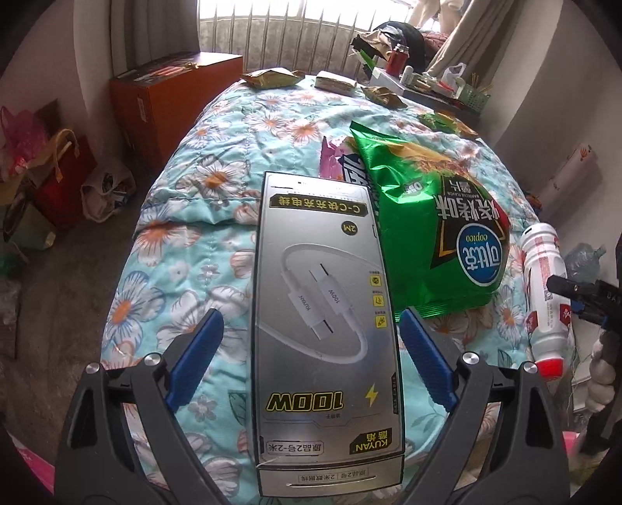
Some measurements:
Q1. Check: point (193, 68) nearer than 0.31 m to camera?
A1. no

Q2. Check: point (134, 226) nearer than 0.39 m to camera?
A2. no

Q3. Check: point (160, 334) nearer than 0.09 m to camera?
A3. no

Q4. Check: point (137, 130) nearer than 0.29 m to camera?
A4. no

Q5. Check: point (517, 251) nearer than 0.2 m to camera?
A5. no

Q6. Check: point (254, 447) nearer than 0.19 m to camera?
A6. yes

